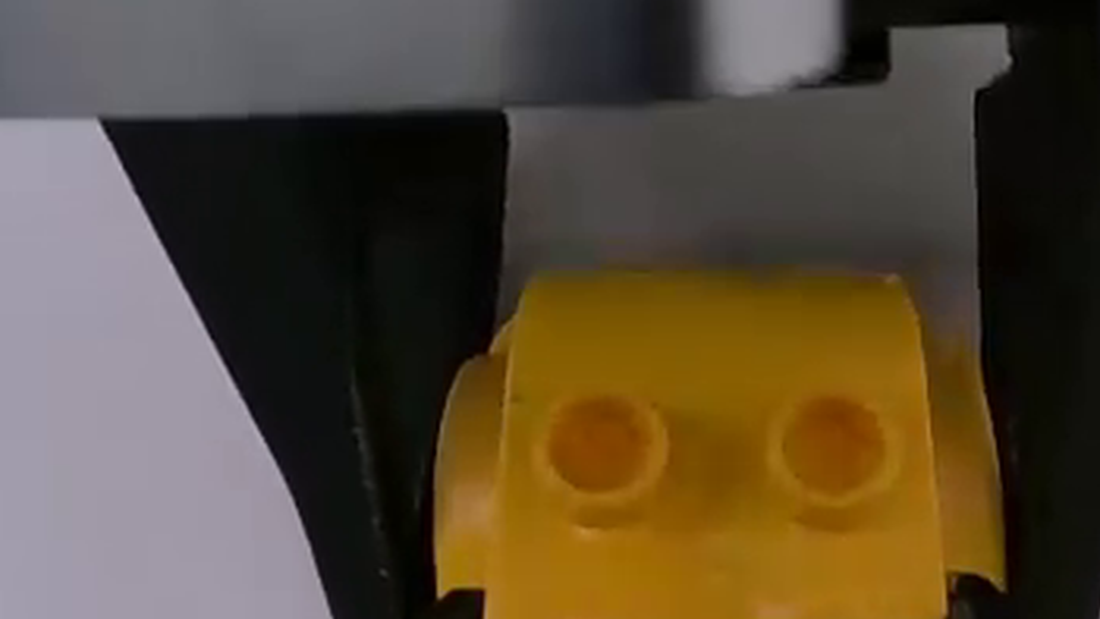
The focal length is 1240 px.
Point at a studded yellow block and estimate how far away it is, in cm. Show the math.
Location: (718, 485)
Endpoints: (488, 608), (944, 608)
Span in pixels = 944 - 488 = 456 px
Real span ≈ 3.2 cm
Depth = focal length × real span / span in pixels = 1240 × 3.2 / 456 = 8.7 cm
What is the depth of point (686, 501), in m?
0.089
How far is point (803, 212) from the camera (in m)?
0.169
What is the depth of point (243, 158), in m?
0.100
